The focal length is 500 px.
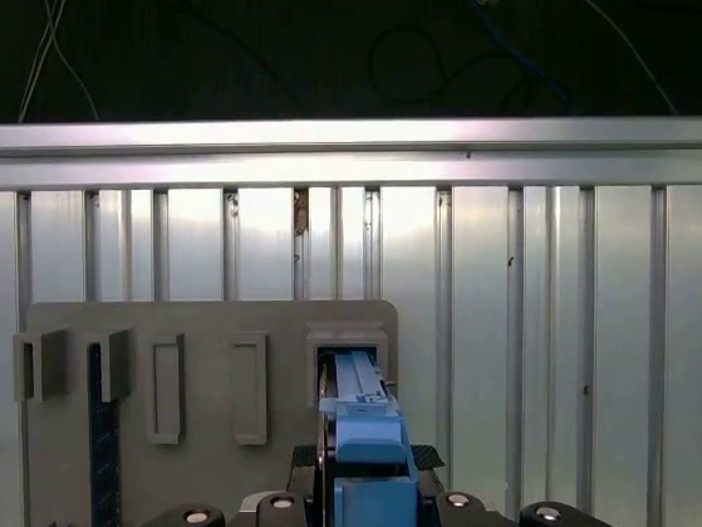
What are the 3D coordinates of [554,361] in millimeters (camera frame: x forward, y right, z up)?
(282, 114, -55)

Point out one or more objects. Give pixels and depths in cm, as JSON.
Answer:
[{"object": "disk", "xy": [364, 428], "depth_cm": 12.9}, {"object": "holder", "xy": [207, 346], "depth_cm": 26.9}]

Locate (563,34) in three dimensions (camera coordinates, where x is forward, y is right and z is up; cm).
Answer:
(111.3, 46.4, 50.0)

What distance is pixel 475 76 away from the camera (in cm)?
111.4

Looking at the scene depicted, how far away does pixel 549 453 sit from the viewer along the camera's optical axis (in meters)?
0.282

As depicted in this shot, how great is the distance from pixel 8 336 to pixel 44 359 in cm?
4.8

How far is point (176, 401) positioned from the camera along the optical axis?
0.858 ft

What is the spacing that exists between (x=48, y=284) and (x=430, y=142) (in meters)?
0.231

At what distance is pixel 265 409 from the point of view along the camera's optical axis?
261 mm

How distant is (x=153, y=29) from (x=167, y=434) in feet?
3.615

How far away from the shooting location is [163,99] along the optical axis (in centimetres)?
110.9

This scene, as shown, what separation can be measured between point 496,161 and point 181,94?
3.281ft

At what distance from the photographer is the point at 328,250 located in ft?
0.919

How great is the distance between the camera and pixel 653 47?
1117 millimetres

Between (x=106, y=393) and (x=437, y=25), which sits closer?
(x=106, y=393)

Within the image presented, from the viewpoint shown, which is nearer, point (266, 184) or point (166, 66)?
point (266, 184)

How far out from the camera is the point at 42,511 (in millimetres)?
270

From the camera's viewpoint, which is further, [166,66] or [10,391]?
[166,66]
